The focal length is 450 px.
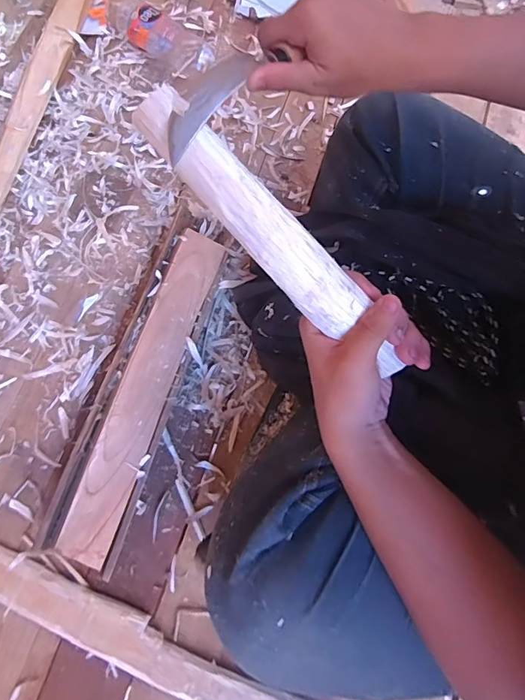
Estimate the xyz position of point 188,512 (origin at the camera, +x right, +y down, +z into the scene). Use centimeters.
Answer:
(-9.0, 17.5, 58.2)

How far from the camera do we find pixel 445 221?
43.1 centimetres

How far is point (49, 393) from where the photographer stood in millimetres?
591

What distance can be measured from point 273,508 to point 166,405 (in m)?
0.235

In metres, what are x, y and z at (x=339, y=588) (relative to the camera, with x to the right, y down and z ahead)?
(0.051, 0.154, 0.363)

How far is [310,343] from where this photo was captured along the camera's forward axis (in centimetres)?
35.1

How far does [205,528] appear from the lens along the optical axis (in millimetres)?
584

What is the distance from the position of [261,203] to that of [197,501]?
410 mm

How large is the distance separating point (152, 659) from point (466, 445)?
39.4cm

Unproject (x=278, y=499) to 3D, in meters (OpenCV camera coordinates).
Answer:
(0.010, 0.104, 0.380)

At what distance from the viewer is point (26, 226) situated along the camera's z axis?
609mm

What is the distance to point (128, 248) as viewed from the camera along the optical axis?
0.615 metres

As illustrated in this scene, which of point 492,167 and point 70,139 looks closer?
point 492,167

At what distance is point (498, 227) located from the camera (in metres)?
0.427

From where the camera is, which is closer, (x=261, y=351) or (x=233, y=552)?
(x=233, y=552)

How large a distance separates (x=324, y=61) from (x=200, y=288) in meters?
0.337

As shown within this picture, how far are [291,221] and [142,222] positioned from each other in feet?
1.293

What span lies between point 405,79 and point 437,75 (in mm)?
22

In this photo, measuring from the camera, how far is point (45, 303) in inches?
23.57

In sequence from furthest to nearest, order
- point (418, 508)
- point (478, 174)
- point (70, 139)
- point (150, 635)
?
point (70, 139) → point (150, 635) → point (478, 174) → point (418, 508)

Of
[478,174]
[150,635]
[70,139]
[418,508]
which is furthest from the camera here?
[70,139]

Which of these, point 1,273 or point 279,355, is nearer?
point 279,355

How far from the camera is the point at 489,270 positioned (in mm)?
415
